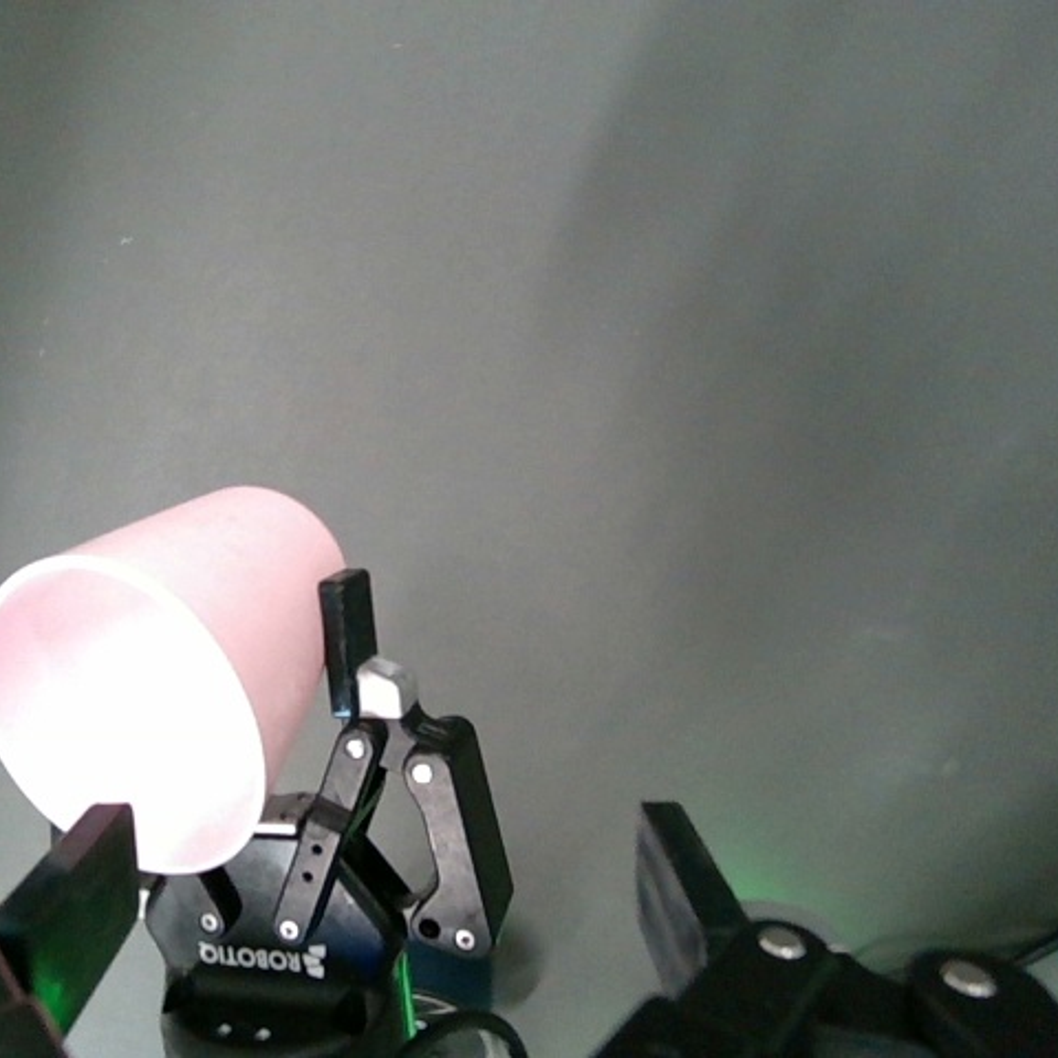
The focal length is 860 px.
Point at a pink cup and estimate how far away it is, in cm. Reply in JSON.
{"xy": [148, 660], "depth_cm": 23.3}
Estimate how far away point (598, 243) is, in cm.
52.5
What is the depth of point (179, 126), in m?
0.512
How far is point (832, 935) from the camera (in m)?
0.757
